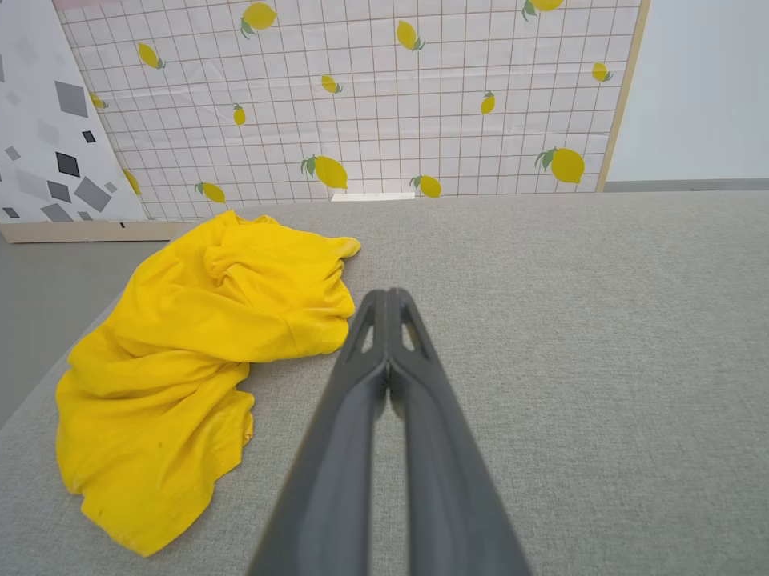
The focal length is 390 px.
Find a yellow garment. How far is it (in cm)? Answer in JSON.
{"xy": [146, 433], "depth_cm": 22.6}
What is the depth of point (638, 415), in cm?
23.2
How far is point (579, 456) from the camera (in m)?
0.218
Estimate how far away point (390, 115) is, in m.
0.907
